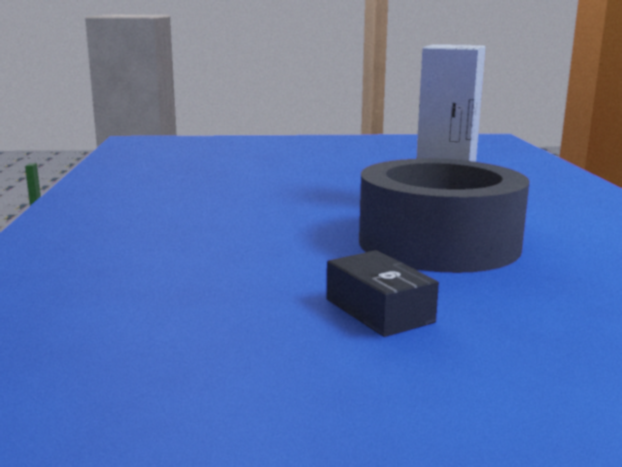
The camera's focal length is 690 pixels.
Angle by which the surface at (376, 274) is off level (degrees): 0
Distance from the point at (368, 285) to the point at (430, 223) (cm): 9.0
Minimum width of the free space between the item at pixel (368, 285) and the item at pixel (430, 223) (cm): 4.0
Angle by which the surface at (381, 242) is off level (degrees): 90
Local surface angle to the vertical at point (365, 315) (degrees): 0
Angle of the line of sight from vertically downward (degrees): 72
